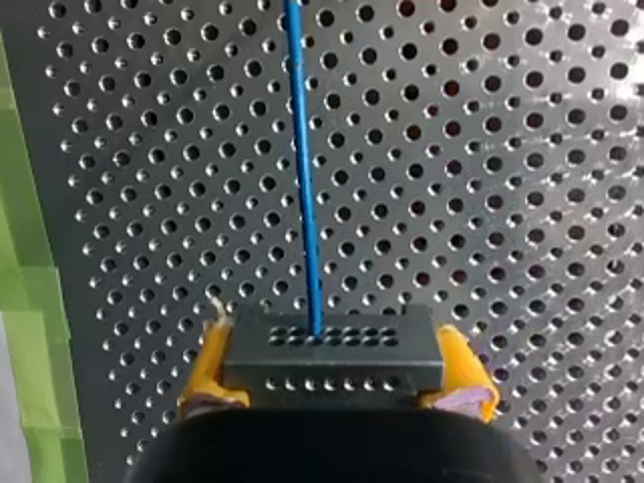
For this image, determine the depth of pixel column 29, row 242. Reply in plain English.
I'd say 14.1 inches.
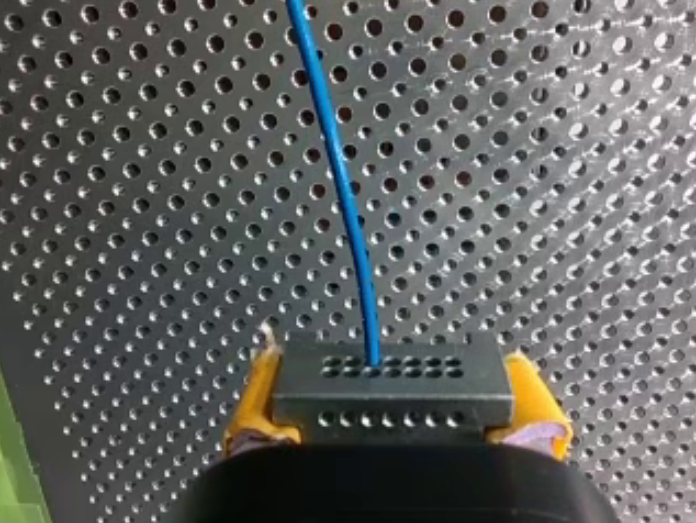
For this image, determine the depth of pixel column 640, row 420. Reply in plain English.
I'd say 16.1 inches.
